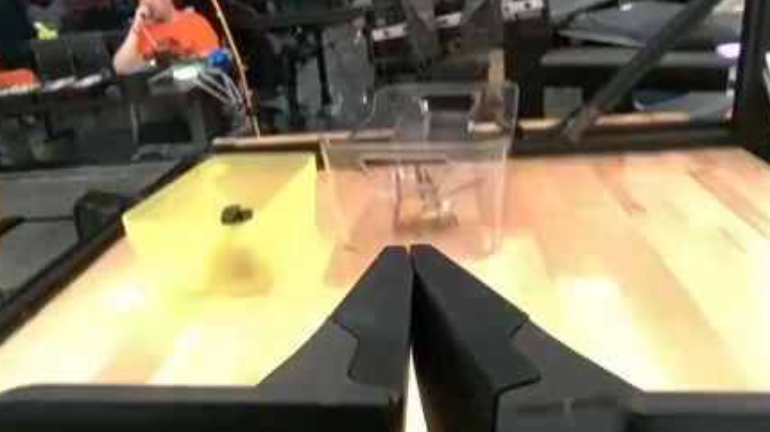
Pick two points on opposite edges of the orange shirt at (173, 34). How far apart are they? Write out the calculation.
Physical span ≈ 34.7 cm
Endpoints: (141, 37), (214, 32)
Span in pixels = √((214 − 141)² + (37 − 32)²) = 73 px
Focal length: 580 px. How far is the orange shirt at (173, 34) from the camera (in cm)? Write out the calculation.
Distance from the camera = focal length × physical span ÷ span in pixels = 580 × 34.7 ÷ 73 = 275.7 cm
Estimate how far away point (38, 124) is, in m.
3.589
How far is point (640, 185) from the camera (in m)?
0.619
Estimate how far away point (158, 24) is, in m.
2.887
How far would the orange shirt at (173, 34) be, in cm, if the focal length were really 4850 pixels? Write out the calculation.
Distance from the camera = focal length × physical span ÷ span in pixels = 4850 × 34.7 ÷ 73 = 2305.4 cm
